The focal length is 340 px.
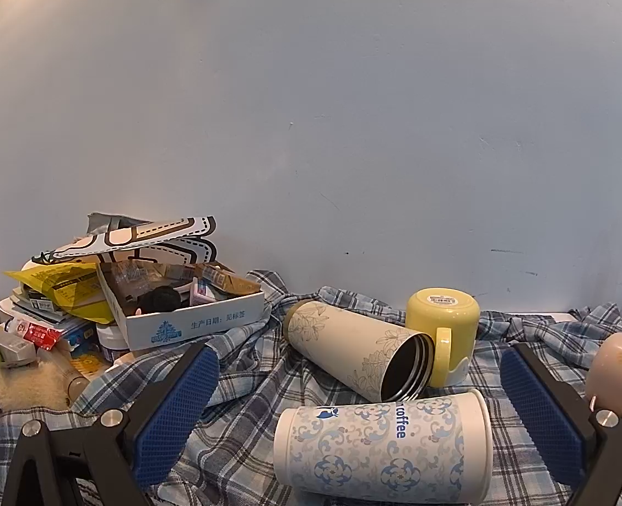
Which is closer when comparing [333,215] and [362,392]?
[362,392]

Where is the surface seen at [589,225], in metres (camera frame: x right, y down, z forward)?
(0.489, -0.047, 0.449)

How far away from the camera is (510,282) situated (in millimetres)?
502

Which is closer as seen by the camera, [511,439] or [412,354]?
[511,439]

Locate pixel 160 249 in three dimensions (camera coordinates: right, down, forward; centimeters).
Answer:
(-19.1, -0.4, 39.9)

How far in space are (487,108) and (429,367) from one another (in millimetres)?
404

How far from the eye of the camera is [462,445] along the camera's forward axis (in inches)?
6.15

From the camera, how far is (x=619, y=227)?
0.43 m

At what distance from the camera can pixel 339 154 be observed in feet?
1.67

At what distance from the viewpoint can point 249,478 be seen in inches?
8.21

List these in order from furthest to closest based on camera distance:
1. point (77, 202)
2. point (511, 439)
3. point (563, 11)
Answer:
point (77, 202), point (563, 11), point (511, 439)

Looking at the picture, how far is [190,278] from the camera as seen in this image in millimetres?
447

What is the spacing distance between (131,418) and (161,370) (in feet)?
0.80

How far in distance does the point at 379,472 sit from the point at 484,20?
2.036 ft

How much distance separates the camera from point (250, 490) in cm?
19.3

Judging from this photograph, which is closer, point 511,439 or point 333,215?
point 511,439

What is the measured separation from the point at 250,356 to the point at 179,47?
54.3 centimetres

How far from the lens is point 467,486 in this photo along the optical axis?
5.75 inches

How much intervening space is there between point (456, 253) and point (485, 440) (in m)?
0.40

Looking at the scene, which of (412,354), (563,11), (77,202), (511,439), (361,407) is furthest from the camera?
(77,202)

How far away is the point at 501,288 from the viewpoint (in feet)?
1.66

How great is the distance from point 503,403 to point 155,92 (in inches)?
28.22

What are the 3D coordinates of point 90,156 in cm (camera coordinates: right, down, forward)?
(-47.8, -19.6, 59.0)
